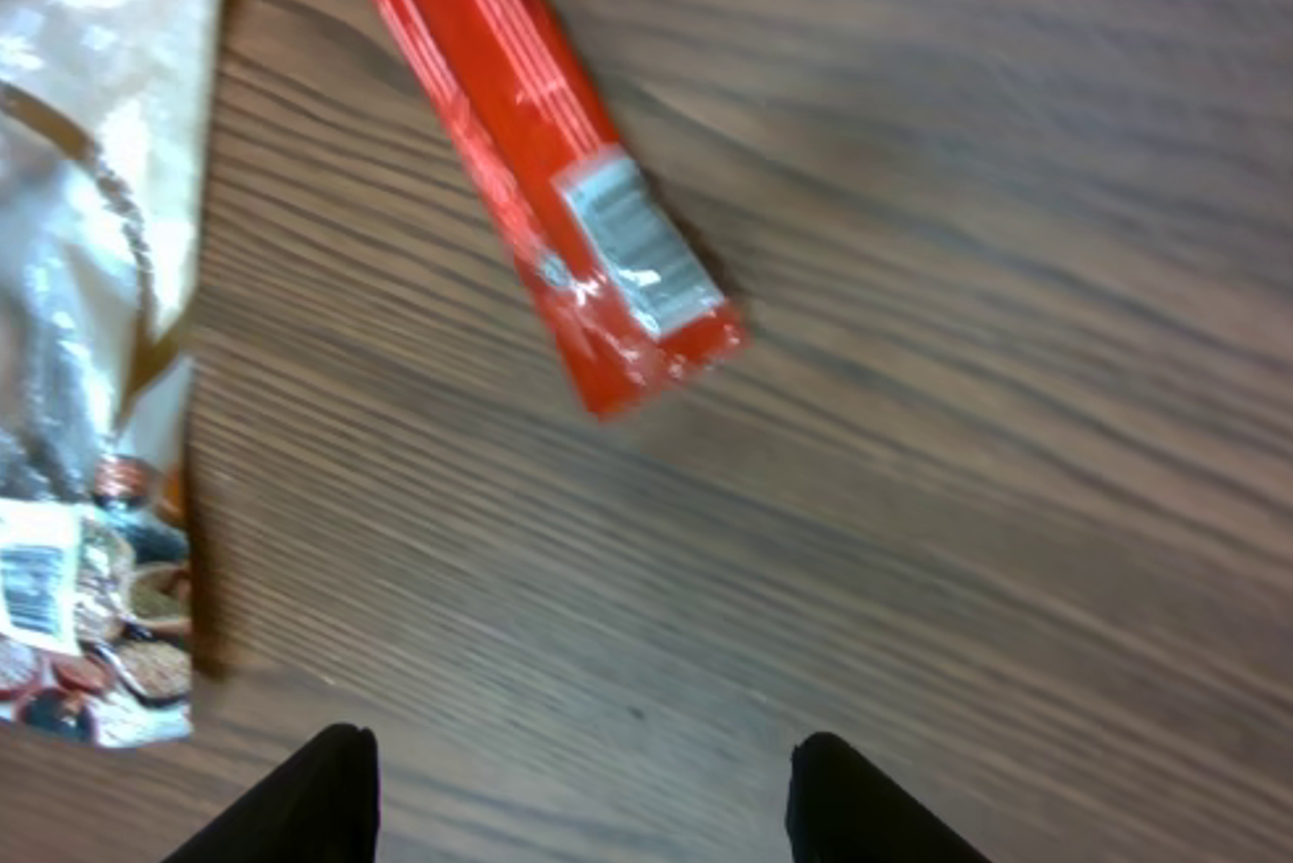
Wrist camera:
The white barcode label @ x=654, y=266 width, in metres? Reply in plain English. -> To grasp the white barcode label @ x=654, y=266, the gripper must open about 0.015 m.
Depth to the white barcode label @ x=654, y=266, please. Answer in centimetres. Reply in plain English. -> From the lens, the white barcode label @ x=654, y=266 is about 17.0 cm away.
